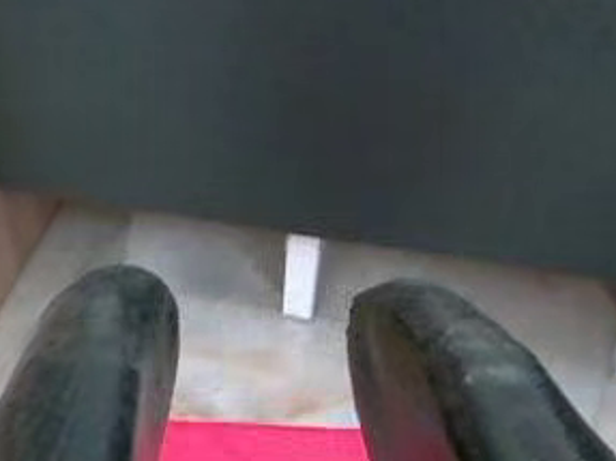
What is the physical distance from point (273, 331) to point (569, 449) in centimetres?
101.8

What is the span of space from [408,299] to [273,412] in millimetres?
912

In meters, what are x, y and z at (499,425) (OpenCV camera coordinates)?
(0.015, 0.015, 0.068)

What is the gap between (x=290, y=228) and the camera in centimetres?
87.7

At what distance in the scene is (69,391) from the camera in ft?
0.216

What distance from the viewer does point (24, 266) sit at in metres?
1.106

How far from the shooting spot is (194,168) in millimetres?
846

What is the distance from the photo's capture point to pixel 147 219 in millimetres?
1217

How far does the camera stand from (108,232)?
1190mm

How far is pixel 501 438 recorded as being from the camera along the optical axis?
0.219 feet

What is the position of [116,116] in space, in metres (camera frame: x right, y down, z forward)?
(-0.184, -0.108, 0.818)

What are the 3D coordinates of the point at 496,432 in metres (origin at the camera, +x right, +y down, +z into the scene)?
(0.014, 0.016, 0.068)

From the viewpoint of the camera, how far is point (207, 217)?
2.897 ft

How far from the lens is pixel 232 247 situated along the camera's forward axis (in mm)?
1188
